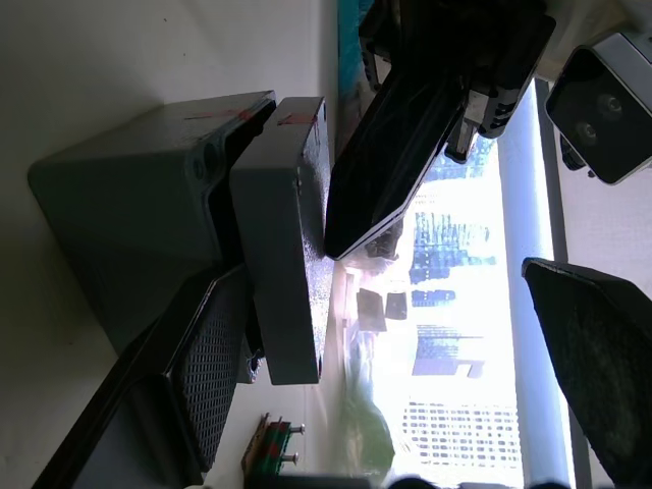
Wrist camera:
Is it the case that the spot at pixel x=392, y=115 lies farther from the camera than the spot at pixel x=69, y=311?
Yes
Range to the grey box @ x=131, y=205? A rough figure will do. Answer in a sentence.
By my estimate, the grey box @ x=131, y=205 is 9 cm from the camera.
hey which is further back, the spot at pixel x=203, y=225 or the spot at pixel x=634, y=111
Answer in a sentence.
From the camera's viewpoint, the farther of the spot at pixel x=203, y=225 and the spot at pixel x=634, y=111 is the spot at pixel x=634, y=111.
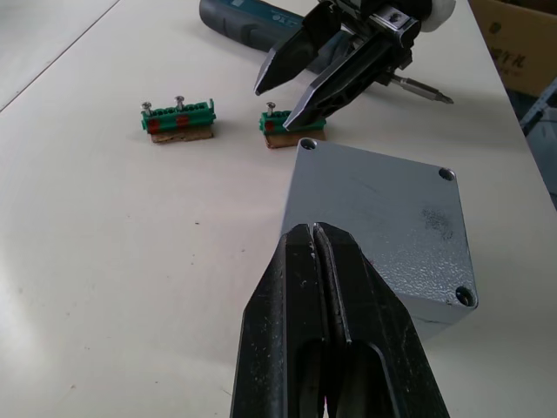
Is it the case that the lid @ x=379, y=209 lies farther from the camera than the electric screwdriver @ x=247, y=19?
No
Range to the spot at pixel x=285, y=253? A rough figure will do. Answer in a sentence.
By my estimate, the spot at pixel x=285, y=253 is 8 cm from the camera.
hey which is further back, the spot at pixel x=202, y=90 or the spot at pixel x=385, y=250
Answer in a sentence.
From the camera's viewpoint, the farther of the spot at pixel x=202, y=90 and the spot at pixel x=385, y=250 is the spot at pixel x=202, y=90.
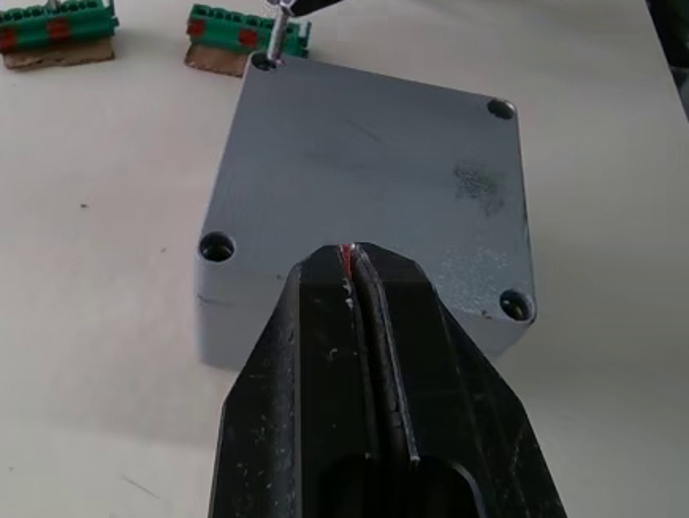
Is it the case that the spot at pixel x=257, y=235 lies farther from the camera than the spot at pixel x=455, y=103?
No
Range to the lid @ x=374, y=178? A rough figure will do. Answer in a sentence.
By my estimate, the lid @ x=374, y=178 is 15 cm from the camera.
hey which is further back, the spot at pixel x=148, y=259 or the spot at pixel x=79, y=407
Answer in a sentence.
From the camera's viewpoint, the farther of the spot at pixel x=148, y=259 and the spot at pixel x=79, y=407 is the spot at pixel x=148, y=259.
